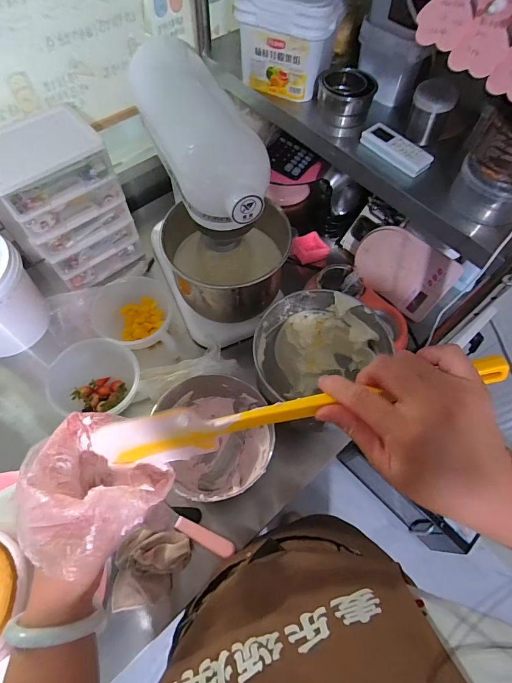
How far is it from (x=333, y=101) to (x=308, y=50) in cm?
8.6

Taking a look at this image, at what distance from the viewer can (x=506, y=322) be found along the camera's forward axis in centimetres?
93.4

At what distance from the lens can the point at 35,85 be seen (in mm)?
667

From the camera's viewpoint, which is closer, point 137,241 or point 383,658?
point 383,658

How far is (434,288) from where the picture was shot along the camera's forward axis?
30.06 inches

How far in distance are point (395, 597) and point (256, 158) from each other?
50.2 cm

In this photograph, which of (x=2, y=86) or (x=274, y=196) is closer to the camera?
(x=2, y=86)

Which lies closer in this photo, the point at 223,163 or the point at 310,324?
the point at 223,163

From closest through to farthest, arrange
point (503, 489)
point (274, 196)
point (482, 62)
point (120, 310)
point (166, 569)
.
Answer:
point (503, 489) → point (482, 62) → point (166, 569) → point (120, 310) → point (274, 196)

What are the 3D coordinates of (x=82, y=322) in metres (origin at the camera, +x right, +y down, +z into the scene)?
(-0.376, -0.040, 0.784)

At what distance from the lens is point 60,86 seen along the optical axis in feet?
2.277

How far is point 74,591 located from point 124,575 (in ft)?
1.115

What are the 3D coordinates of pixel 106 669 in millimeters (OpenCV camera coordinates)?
(-217, 477, 526)

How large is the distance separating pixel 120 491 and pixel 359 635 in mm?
218

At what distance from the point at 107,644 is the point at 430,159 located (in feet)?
2.970

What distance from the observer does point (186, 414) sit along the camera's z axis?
29.0 cm

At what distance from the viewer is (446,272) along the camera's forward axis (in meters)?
0.747

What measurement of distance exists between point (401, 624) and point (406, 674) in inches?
1.44

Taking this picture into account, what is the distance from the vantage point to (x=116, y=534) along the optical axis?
303 mm

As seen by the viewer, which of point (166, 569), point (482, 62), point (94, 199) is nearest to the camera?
point (482, 62)

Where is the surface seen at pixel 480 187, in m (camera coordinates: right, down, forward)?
(0.327, -0.224, 0.526)

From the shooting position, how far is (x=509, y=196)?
530 millimetres

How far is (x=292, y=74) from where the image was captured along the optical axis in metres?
0.656
